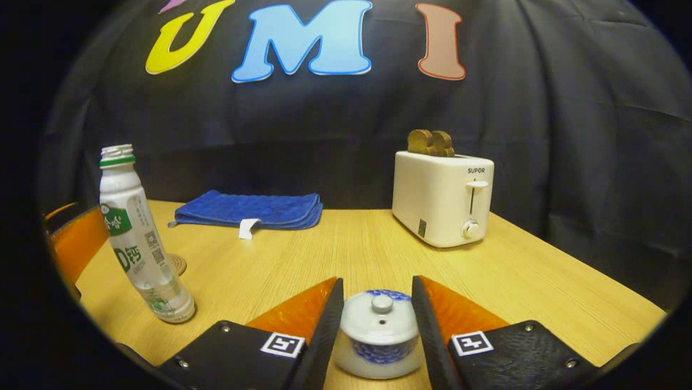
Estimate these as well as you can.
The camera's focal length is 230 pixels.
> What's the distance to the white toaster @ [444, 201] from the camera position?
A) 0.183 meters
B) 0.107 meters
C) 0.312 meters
C
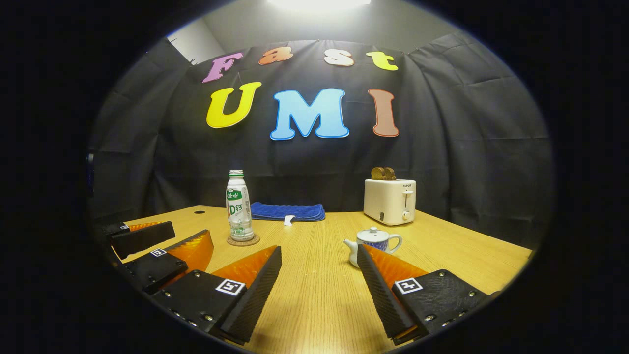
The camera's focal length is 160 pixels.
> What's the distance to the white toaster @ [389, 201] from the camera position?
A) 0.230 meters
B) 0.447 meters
B
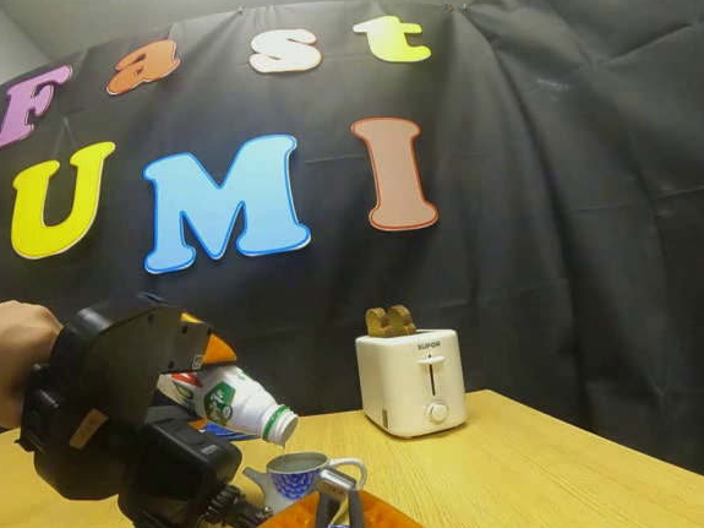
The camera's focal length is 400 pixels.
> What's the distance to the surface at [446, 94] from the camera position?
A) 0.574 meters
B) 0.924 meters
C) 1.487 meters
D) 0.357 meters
B
